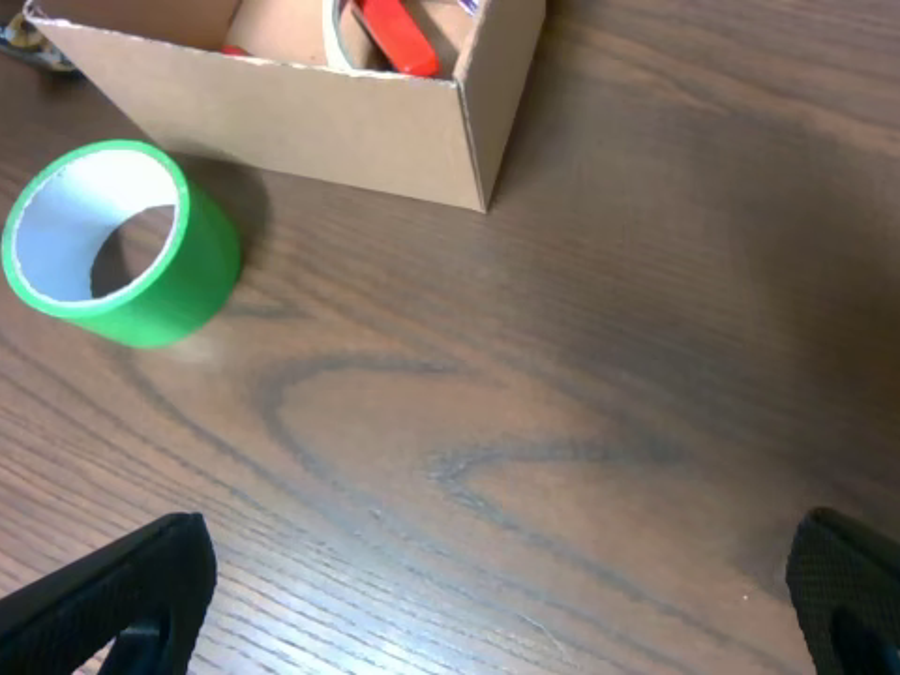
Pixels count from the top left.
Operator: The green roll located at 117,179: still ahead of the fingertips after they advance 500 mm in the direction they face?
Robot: No
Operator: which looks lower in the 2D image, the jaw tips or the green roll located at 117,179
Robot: The jaw tips
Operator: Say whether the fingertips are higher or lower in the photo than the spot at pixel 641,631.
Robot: Higher
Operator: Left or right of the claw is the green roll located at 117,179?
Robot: left
